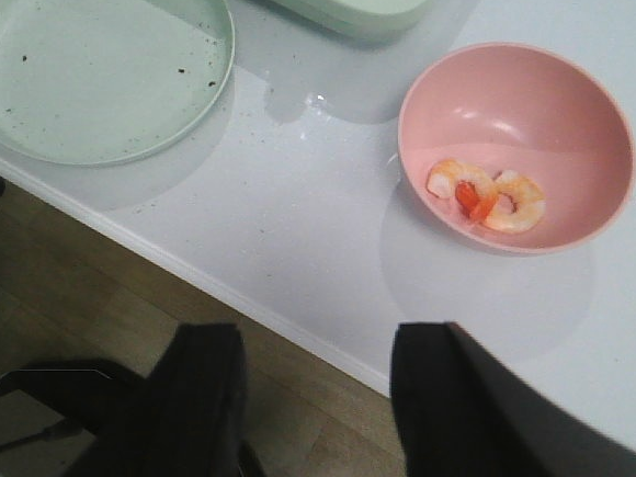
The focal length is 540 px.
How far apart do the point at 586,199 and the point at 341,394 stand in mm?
835

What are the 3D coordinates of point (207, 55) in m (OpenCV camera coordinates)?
(-0.079, -0.131, 0.380)

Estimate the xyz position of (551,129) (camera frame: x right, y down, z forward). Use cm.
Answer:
(15.0, -7.0, 35.2)

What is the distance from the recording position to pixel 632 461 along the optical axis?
0.229 ft

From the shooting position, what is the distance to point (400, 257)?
34.9 cm

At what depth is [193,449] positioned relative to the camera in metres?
0.07

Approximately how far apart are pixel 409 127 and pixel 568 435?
268mm

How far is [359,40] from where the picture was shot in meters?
0.37

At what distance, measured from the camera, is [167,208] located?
0.35 meters

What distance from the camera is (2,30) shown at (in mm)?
380

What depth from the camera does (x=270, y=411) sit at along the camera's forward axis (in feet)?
3.50

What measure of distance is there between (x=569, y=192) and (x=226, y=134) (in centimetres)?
22.4

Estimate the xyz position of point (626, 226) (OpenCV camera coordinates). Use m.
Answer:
(0.202, -0.008, 0.362)

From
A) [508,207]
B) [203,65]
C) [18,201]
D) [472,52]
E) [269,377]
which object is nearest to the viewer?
[472,52]

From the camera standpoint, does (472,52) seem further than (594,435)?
Yes

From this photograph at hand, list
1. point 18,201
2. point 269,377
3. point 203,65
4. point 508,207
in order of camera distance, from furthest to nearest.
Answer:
point 18,201 > point 269,377 > point 203,65 > point 508,207

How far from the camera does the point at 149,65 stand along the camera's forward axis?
0.38 m

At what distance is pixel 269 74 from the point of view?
1.261 ft

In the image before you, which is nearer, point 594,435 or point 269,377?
point 594,435

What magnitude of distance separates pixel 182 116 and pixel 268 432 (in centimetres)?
82.9

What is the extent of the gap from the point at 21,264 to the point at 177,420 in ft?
4.01

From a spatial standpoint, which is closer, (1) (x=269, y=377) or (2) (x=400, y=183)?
(2) (x=400, y=183)

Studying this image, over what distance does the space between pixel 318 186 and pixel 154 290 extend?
854 millimetres
